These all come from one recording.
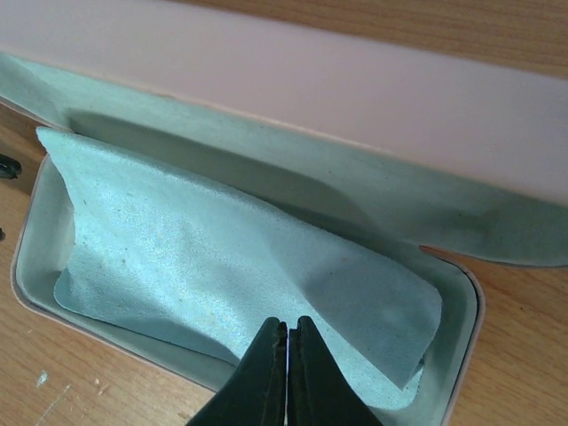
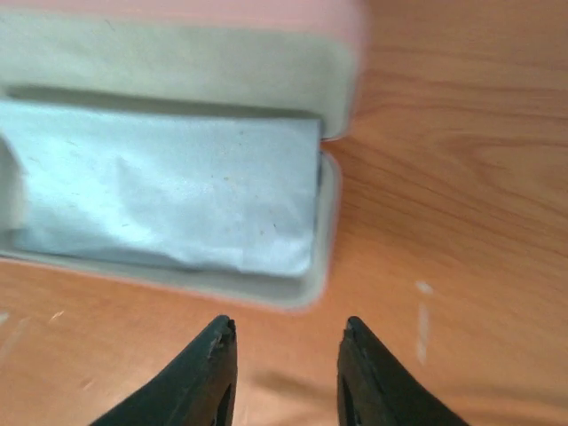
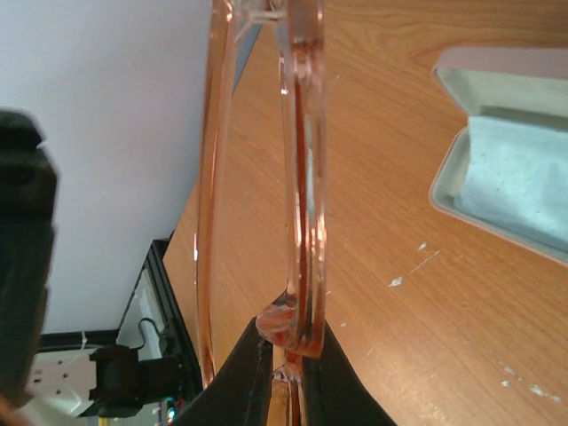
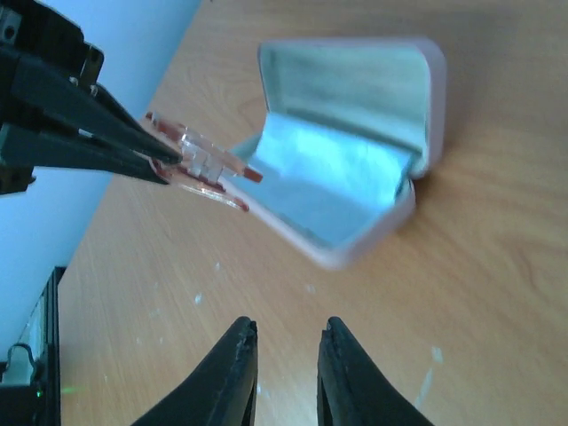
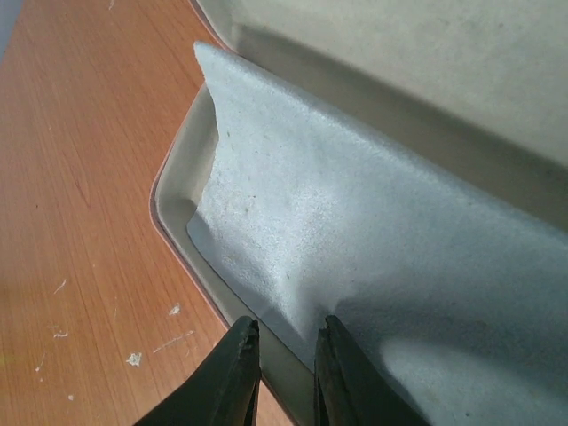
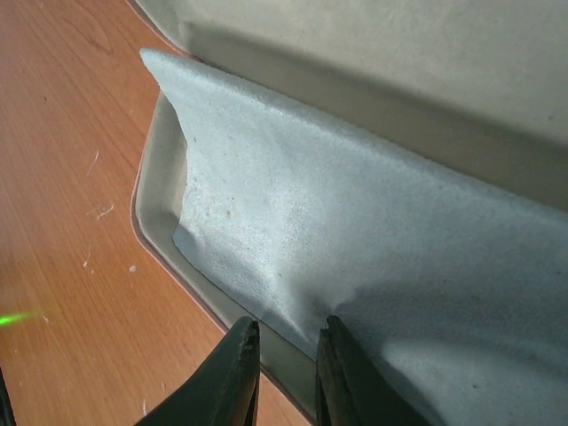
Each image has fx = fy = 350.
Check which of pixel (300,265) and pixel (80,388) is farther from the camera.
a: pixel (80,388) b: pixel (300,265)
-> a
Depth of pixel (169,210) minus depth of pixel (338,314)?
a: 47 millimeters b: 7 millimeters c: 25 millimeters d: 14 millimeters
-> a
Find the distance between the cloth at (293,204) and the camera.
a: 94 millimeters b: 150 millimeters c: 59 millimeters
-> a
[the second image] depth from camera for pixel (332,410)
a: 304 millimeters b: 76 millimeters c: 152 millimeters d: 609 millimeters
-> c
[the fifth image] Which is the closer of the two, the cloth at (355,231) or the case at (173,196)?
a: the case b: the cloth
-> b
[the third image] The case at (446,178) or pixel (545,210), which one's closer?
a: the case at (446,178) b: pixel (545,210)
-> b
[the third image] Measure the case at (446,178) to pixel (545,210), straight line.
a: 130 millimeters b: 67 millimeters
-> b
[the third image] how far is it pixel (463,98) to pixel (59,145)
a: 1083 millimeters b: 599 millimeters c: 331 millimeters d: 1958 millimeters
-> b
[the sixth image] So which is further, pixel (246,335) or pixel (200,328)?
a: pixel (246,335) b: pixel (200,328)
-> b
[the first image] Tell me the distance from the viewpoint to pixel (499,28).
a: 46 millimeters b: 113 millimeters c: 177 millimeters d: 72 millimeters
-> b
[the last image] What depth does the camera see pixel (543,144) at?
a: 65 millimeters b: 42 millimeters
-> a
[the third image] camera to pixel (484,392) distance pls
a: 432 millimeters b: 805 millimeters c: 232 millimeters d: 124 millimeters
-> c
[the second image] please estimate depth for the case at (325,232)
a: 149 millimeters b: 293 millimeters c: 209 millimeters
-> a
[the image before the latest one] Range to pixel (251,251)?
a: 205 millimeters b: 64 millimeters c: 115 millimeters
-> c
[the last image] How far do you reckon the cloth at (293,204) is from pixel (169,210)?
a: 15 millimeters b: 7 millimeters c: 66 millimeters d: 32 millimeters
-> c
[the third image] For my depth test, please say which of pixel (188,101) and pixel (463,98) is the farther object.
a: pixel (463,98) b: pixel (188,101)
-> b
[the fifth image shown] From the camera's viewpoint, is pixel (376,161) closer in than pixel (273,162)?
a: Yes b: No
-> a
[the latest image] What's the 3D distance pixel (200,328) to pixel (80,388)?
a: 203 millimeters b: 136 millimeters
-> b
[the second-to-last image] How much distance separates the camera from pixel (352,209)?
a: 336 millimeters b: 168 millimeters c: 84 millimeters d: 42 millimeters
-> c
